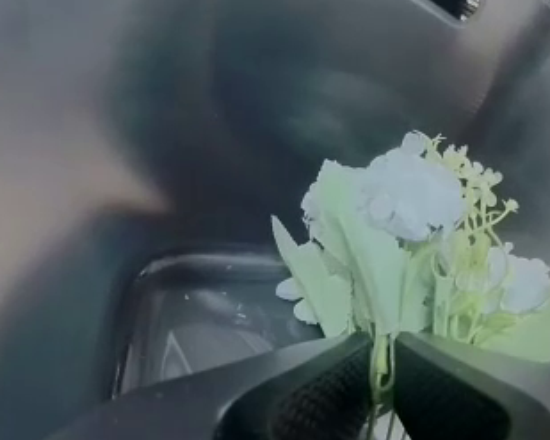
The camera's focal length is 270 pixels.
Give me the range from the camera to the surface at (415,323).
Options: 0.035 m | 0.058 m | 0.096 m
0.096 m
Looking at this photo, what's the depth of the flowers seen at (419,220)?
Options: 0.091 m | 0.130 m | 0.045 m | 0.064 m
0.091 m
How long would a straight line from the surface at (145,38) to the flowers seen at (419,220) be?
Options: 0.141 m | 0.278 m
0.141 m
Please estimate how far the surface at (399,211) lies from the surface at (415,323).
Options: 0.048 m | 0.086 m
0.048 m
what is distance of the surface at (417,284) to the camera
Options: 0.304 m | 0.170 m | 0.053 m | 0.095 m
0.095 m
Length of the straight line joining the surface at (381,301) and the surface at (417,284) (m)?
0.016 m
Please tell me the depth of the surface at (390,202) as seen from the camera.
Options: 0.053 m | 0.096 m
0.096 m
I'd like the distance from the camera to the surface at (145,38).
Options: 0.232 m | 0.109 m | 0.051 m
0.109 m
